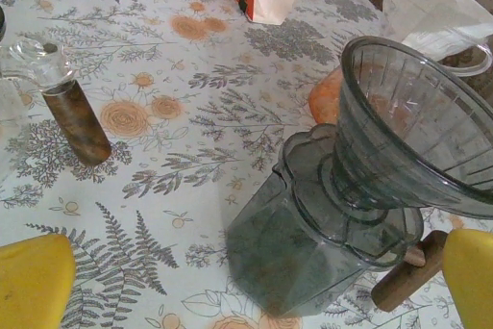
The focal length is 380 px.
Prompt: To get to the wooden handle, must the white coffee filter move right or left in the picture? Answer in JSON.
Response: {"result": "left"}

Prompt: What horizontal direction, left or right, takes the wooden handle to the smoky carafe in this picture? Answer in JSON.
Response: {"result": "right"}

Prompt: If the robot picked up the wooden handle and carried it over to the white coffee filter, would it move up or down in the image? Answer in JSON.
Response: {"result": "up"}

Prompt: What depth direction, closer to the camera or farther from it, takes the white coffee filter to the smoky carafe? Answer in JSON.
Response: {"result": "closer"}

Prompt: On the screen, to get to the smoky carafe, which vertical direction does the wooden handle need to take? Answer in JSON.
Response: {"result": "down"}

